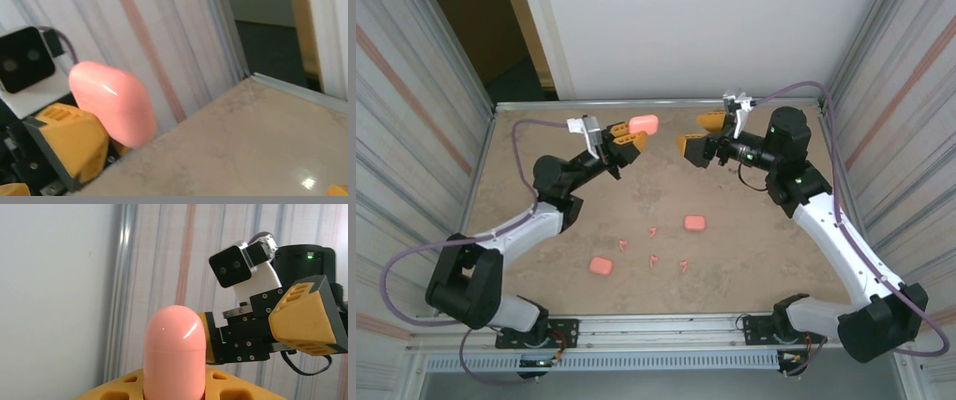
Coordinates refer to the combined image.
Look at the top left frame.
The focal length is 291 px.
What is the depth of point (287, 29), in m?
3.025
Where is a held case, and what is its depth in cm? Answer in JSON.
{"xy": [113, 102], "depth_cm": 14.0}
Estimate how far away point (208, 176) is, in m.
0.629
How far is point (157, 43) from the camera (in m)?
0.817
